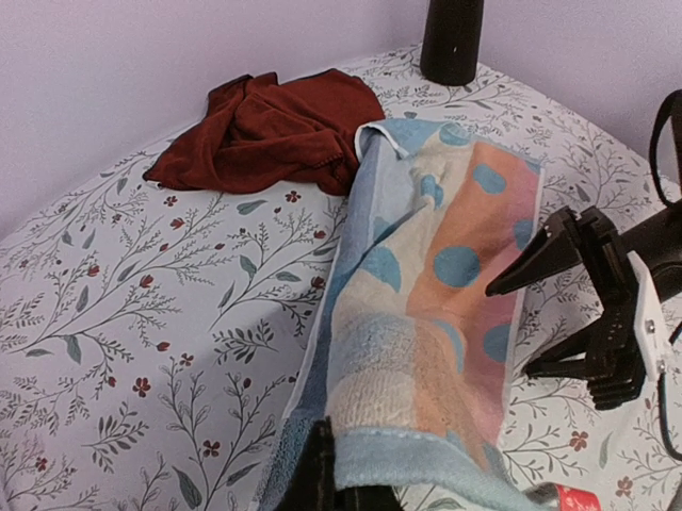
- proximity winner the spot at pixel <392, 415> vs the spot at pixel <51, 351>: the spot at pixel <392, 415>
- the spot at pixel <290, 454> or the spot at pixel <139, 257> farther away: the spot at pixel <139, 257>
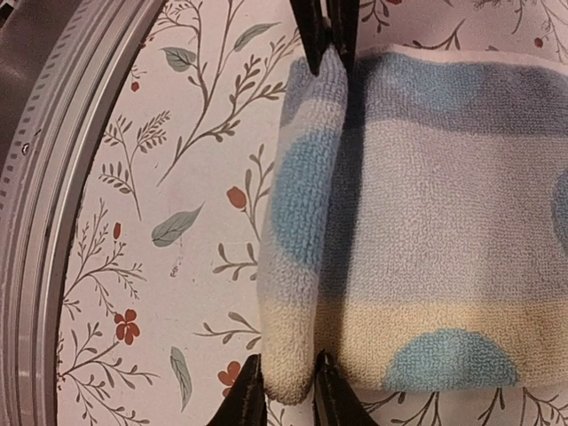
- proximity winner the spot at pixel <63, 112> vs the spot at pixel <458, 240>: the spot at pixel <458, 240>
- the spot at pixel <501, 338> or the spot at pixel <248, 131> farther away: the spot at pixel <248, 131>
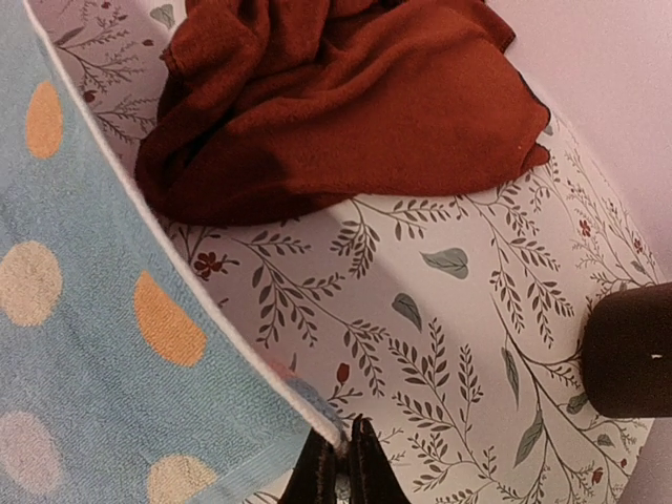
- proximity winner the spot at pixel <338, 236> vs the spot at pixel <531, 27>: the spot at pixel <338, 236>
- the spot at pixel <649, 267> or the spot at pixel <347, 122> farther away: the spot at pixel <649, 267>
